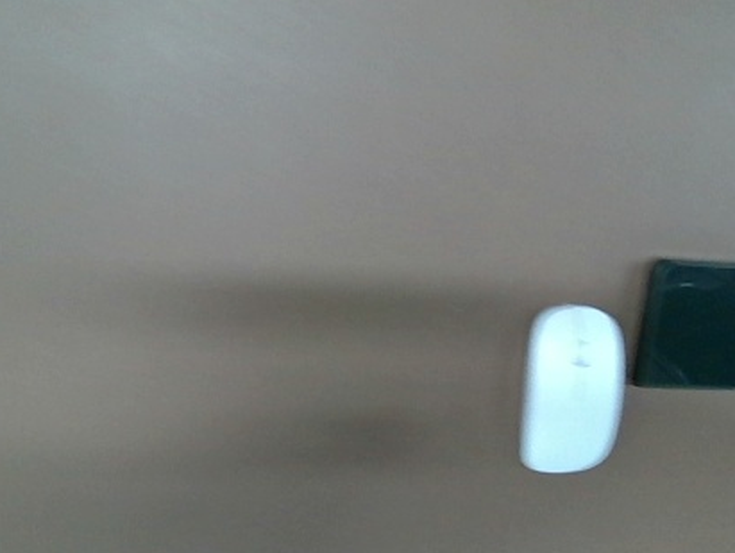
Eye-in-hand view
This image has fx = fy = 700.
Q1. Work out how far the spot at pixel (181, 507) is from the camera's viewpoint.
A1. 42.9 cm.

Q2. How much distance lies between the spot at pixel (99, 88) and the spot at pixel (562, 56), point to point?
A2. 26.1 cm.

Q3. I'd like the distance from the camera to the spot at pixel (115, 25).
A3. 37.2 cm.

